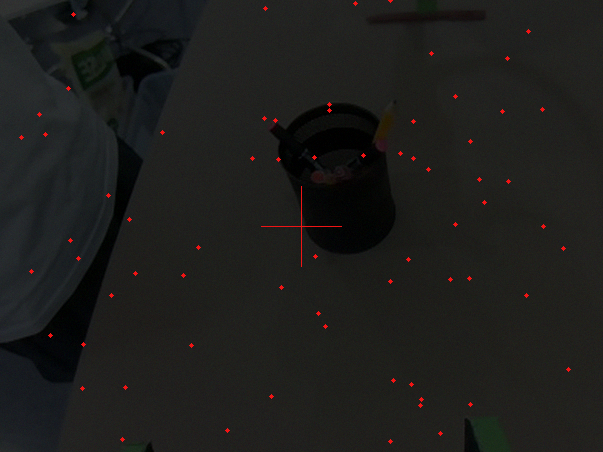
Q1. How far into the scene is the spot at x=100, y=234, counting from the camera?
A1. That's 68.7 centimeters.

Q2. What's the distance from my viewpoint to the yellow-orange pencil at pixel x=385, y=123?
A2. Somewhere near 39.5 centimeters.

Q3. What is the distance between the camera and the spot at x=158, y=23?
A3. The camera is 242.0 centimeters from the spot at x=158, y=23.

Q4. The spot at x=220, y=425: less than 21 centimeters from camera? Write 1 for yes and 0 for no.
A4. 0

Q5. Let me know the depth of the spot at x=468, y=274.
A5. Close to 44.6 centimeters.

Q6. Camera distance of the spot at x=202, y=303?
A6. Looks like 48.7 centimeters.

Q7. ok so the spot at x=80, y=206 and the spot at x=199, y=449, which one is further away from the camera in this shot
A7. My answer is the spot at x=80, y=206.

